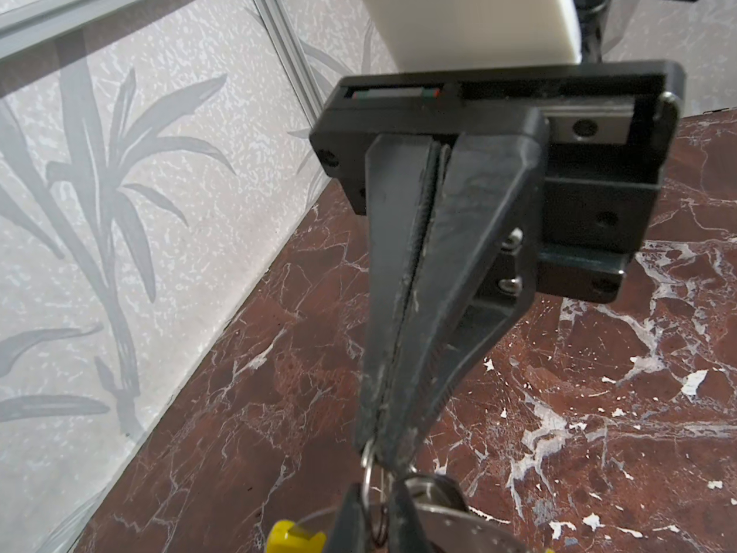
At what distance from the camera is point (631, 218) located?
11.1 centimetres

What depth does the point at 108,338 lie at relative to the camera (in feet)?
1.646

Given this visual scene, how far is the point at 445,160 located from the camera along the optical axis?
107 mm

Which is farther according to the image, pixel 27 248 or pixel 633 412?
pixel 27 248

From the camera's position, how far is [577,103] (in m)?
0.102

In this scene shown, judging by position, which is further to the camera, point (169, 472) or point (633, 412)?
point (169, 472)

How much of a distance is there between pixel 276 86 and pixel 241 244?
296mm

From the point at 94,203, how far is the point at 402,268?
1.734 feet

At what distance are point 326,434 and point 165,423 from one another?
23.9 centimetres

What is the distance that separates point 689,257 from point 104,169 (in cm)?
66.5

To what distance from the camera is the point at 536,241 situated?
119 mm

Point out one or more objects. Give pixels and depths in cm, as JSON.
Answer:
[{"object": "metal key", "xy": [368, 485], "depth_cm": 9.0}]

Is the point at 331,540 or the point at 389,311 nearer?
the point at 331,540

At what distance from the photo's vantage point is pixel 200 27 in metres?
0.617

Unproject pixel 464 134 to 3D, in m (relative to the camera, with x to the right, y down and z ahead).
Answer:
(0.025, -0.035, 0.103)

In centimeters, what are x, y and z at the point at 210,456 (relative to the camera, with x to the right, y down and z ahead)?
(-17.4, 18.5, 43.7)

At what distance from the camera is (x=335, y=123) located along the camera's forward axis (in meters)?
0.125

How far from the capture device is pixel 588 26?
11.0 centimetres
